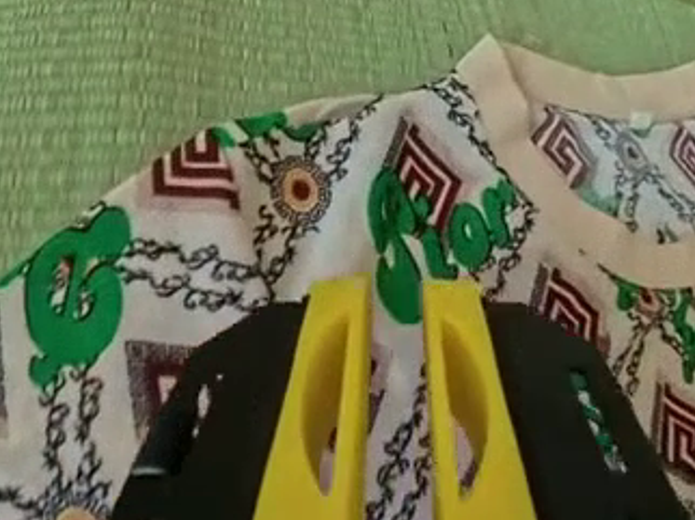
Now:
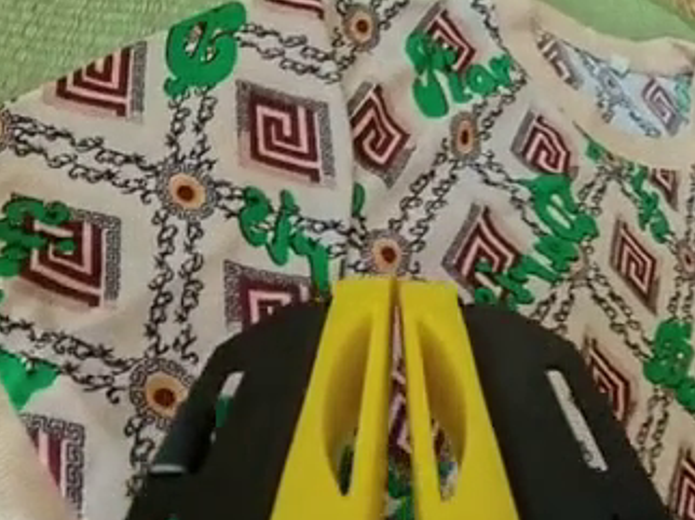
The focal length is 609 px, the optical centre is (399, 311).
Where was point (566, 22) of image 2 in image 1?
[569, 76]
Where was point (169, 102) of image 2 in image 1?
[39, 396]
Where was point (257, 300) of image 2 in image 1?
out of view
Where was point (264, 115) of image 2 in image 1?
[173, 367]
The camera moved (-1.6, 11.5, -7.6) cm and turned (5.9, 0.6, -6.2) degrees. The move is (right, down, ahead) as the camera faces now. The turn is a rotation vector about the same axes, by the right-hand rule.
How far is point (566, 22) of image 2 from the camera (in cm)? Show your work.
Match in image 1: (569, 76)
Lens distortion: too large to triangulate
Depth by eye ~ 38.8 cm
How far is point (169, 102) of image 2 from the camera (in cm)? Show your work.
Match in image 1: (39, 396)
Lens distortion: too large to triangulate
Depth by eye ~ 23.9 cm
